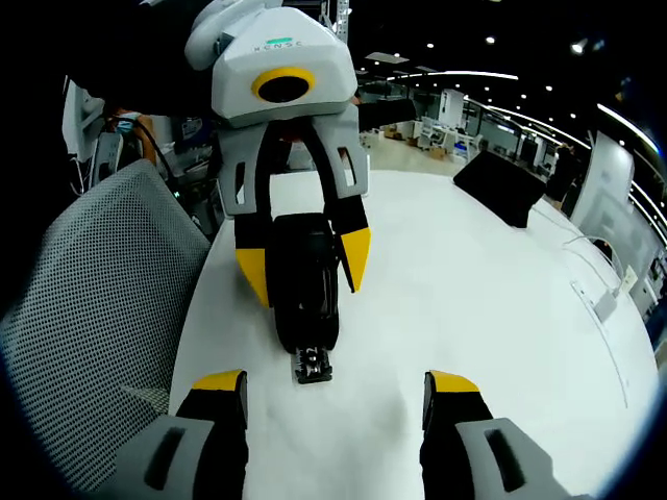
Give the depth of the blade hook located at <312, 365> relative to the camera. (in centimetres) 14.9
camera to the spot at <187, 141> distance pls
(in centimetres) 186.0
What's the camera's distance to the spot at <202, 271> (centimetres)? 23.5
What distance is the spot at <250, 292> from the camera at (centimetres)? 21.6
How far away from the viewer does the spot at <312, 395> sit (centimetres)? 14.1
